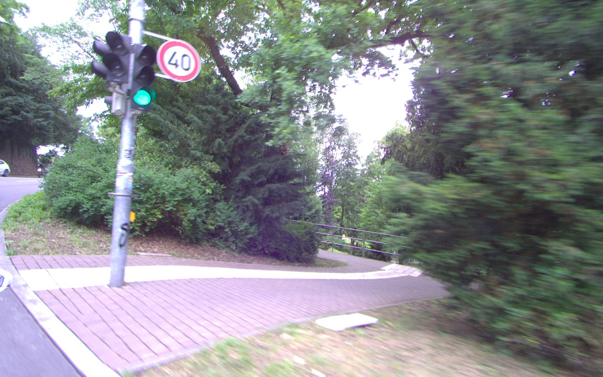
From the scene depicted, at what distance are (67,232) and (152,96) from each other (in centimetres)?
445

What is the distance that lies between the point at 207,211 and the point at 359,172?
42210 millimetres

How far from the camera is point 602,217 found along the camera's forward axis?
288cm

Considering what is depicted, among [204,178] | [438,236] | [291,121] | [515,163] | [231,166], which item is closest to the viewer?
[515,163]

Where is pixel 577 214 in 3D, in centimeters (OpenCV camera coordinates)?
(241, 15, 272)

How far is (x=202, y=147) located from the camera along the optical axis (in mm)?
9678

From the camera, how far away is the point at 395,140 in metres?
20.7

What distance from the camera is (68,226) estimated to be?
23.3 feet

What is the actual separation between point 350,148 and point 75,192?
4272 centimetres

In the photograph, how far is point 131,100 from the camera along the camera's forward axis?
162 inches

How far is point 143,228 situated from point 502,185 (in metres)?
7.43

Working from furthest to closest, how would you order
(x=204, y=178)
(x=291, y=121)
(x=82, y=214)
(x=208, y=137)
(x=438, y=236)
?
1. (x=208, y=137)
2. (x=204, y=178)
3. (x=82, y=214)
4. (x=291, y=121)
5. (x=438, y=236)

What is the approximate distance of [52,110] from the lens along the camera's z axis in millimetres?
32356

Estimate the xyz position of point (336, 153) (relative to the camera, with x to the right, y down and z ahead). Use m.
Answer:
(5.14, -6.37, 47.61)

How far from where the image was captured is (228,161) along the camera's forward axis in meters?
10.0

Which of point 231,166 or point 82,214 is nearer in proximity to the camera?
point 82,214

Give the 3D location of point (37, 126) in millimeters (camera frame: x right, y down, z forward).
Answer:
(-25528, -6505, 29833)

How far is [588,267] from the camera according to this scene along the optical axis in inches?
101

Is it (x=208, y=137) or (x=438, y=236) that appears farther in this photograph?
(x=208, y=137)

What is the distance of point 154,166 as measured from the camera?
25.4ft

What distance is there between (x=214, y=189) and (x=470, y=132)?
737cm

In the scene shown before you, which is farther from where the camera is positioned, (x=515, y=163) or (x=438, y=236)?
(x=438, y=236)

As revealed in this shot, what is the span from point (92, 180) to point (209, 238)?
3.19 meters
